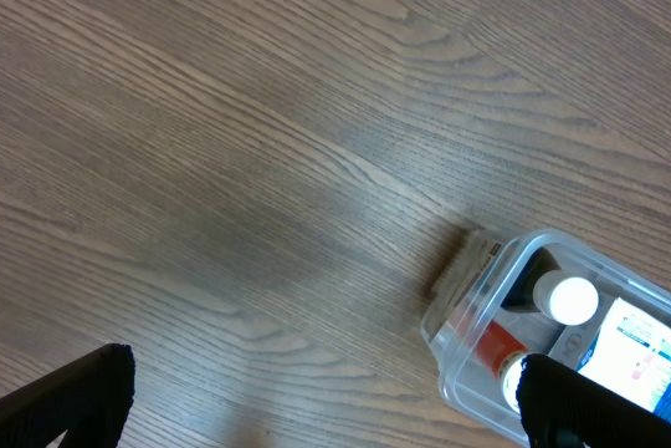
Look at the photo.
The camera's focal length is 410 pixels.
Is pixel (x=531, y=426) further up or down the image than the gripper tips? down
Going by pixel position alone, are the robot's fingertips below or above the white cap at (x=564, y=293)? below
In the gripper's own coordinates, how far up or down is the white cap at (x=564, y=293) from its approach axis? down 6.7 cm
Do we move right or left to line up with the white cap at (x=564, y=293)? right
